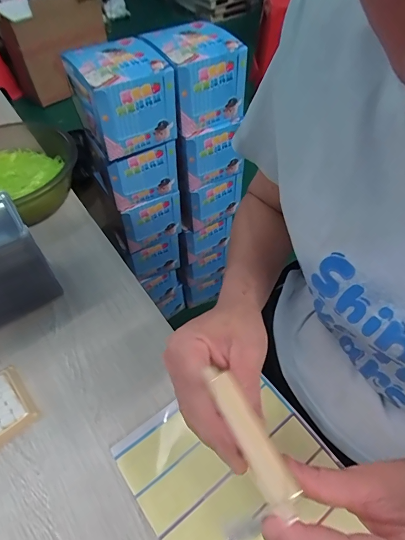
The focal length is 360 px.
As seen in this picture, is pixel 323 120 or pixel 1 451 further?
pixel 1 451

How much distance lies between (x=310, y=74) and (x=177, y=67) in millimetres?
467

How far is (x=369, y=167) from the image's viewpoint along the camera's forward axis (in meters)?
0.241

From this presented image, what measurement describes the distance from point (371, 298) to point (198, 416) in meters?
0.153

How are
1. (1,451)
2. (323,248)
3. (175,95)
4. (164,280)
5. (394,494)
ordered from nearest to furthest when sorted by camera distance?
(394,494) → (323,248) → (1,451) → (175,95) → (164,280)

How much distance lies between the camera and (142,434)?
375 mm

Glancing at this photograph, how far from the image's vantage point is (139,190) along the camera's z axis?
76.6 centimetres

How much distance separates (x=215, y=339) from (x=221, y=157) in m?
0.623

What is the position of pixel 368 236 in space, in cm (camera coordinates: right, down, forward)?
(11.8, -2.4, 25.6)

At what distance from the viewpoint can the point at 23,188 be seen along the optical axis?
599 mm

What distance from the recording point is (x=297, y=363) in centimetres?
38.5

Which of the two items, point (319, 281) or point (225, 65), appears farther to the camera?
point (225, 65)

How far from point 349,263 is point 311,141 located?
95 mm

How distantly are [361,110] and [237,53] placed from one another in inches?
21.23

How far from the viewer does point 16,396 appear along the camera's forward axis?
40.3 centimetres

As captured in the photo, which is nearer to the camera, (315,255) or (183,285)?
(315,255)

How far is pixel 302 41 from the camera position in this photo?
0.240 m

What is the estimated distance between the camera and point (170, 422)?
1.238ft

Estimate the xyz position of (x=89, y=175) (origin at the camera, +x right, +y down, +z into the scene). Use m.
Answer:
(-0.369, -0.310, 1.169)

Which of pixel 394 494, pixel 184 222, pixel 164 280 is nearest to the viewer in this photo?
pixel 394 494

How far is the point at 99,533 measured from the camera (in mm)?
332

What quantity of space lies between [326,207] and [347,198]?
0.016 m

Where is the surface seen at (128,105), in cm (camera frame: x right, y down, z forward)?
(-12.9, -28.6, 62.5)
